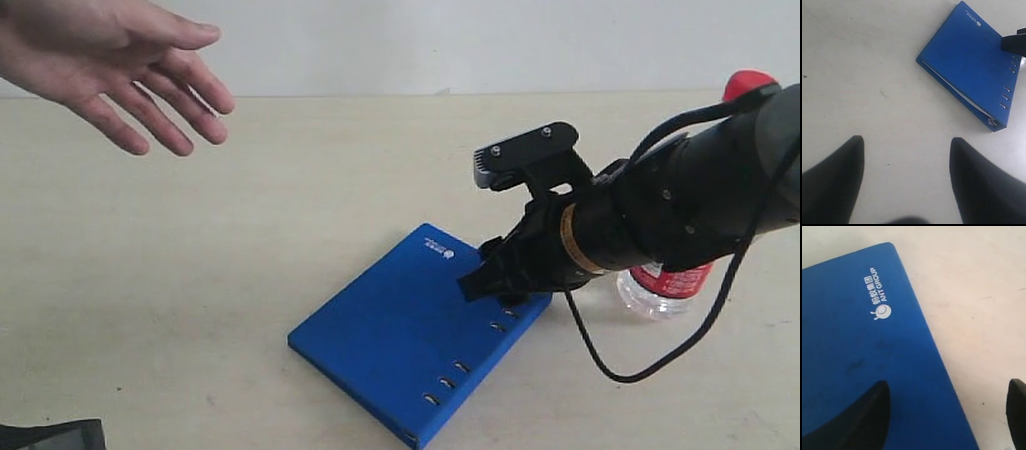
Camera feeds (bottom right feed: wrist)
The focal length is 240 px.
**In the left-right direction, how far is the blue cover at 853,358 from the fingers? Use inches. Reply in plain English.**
2.0 inches left.

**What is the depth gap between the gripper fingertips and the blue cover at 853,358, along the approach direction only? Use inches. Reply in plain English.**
The blue cover at 853,358: 0.6 inches.

